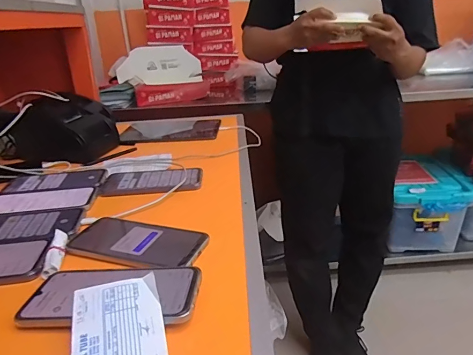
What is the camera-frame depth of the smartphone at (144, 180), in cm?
65.2
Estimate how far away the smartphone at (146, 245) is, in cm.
47.0
